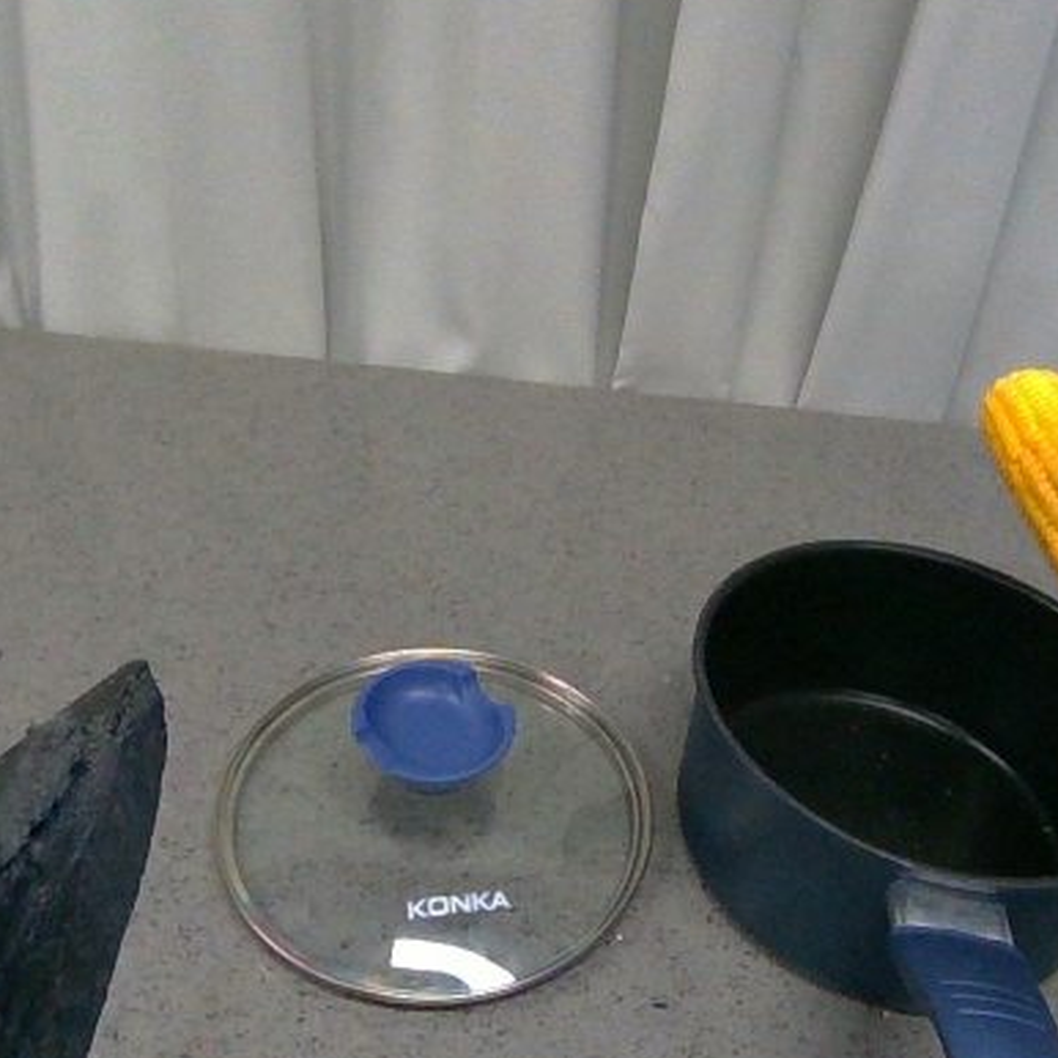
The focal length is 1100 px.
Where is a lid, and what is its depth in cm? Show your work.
Location: (437, 815)
Opposite edges: (220, 827), (650, 827)
Apparent size = 650 - 220 = 430 px
True size ~ 16.5 cm
Depth = focal length * true size / apparent size = 1100 * 16.5 / 430 = 42.2 cm
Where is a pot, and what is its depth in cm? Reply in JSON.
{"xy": [881, 807], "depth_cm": 44.3}
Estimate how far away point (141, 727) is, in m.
0.091
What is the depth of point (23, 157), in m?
0.701
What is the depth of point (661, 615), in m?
0.545
